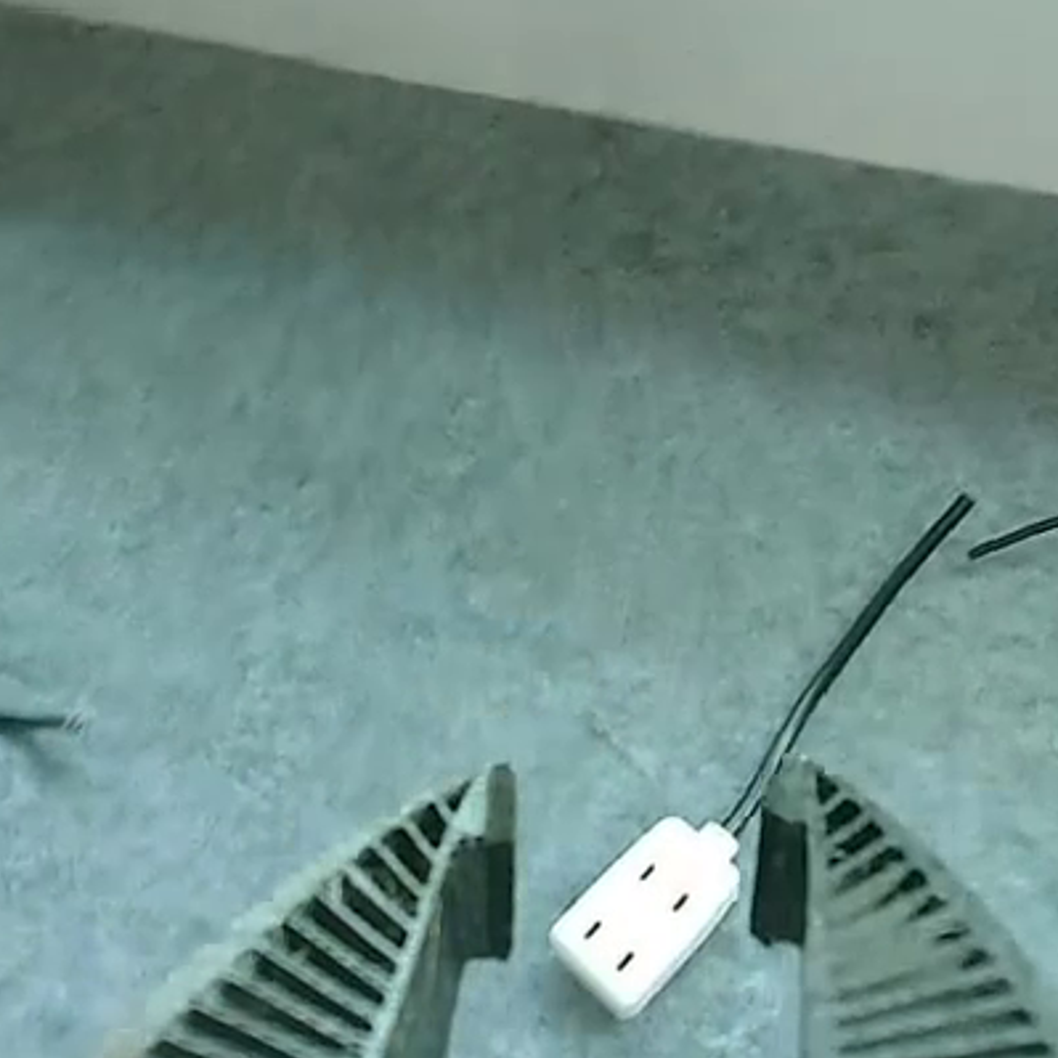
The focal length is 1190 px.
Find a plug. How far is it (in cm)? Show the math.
Position in the image: (643, 918)
Opposite edges: (582, 982), (728, 836)
Apparent size = √((728 - 582)² + (982 - 836)²) = 206 px
Physical size ≈ 5.8 cm
Distance from the camera = focal length × physical size / apparent size = 1190 × 5.8 / 206 = 33.5 cm
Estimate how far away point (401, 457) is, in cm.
41.5
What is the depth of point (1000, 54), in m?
0.401
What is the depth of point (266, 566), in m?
0.399
